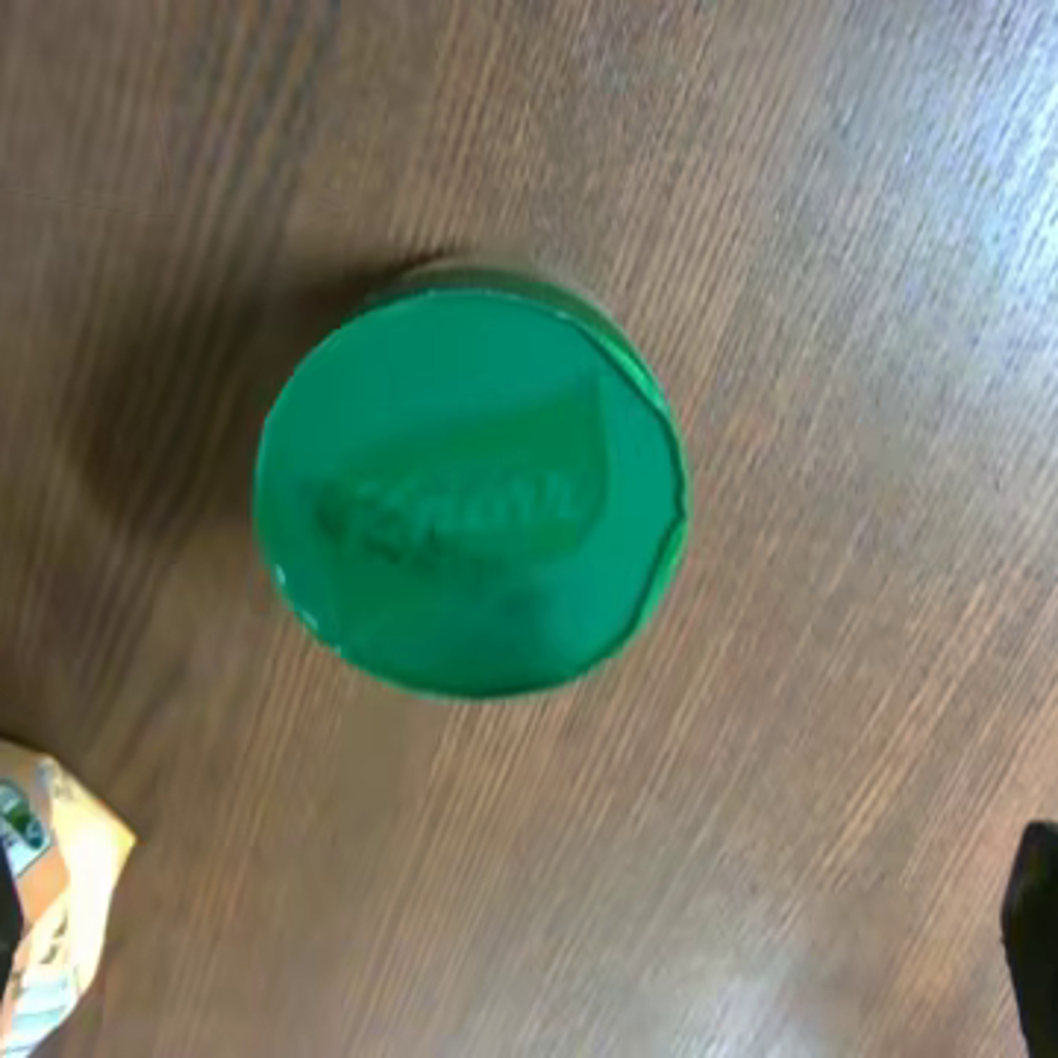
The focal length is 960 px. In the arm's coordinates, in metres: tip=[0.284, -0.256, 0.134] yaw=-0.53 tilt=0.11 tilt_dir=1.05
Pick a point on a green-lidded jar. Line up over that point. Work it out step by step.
Green-lidded jar: pixel (474, 454)
Going straight down, the gripper lands at: (522, 628)
Error right in the picture ≈ -0.007 m
Error up in the picture ≈ 0.028 m
Picture right, in the arm's axes = (cos(yaw), sin(yaw)) = (cos(-0.53), sin(-0.53)) = (0.863, -0.506)
Picture up, in the arm's axes = (-sin(yaw), cos(yaw)) = (0.506, 0.863)
Move = error right * picture right + error up * picture up = -0.007 * (0.863, -0.506) + 0.028 * (0.506, 0.863) = (0.008, 0.028) m
New position = tip + move = (0.284, -0.256) + (0.008, 0.028) = (0.292, -0.228) m
Distance to move = sqrt(0.008^2 + 0.028^2) = 0.029 m
Lined up before the move (within 0.02 m)? 0.029 >= 0.02, so no
